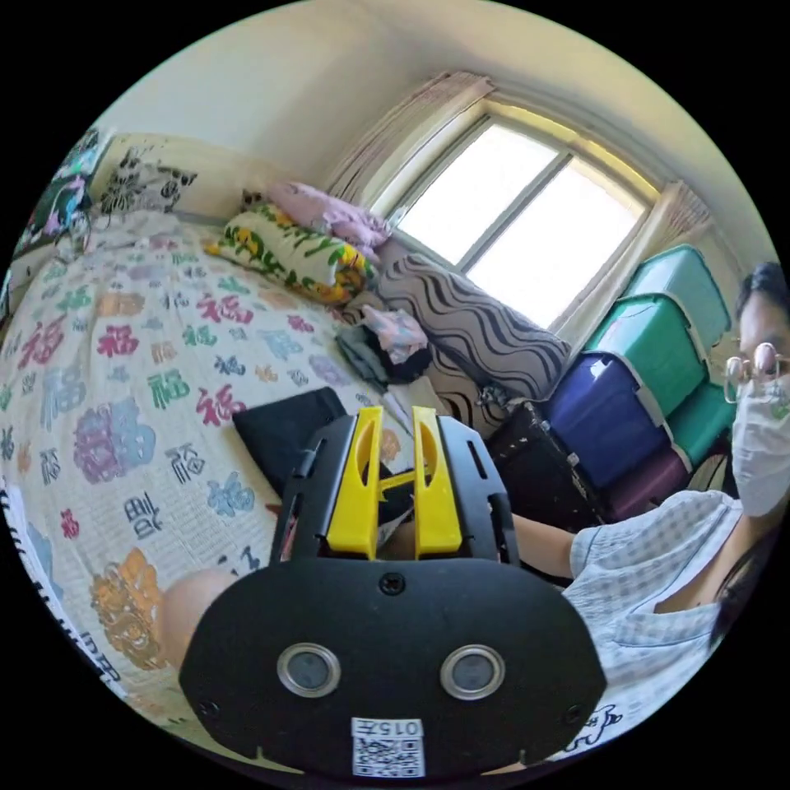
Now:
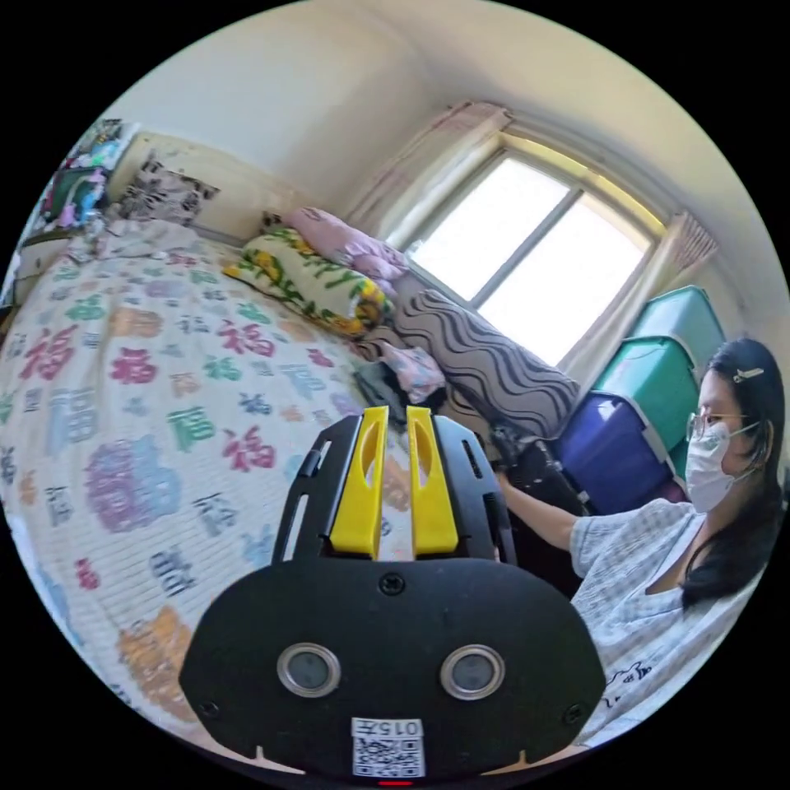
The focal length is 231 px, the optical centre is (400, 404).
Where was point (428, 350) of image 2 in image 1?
[411, 312]
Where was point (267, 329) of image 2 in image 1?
[246, 299]
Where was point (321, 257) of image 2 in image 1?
[300, 227]
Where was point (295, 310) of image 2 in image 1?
[276, 281]
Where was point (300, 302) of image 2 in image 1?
[281, 273]
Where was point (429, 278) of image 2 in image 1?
[412, 242]
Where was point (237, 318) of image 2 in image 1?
[217, 291]
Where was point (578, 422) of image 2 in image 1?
[568, 383]
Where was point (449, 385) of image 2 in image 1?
[434, 346]
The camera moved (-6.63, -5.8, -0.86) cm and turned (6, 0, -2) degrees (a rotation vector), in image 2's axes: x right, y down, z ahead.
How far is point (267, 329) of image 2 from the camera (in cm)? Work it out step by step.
In image 1: (246, 299)
Lens distortion: too large to triangulate
Depth ≈ 73.5 cm
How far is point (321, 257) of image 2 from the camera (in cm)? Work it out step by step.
In image 1: (300, 227)
Lens distortion: too large to triangulate
Depth ≈ 100.0 cm
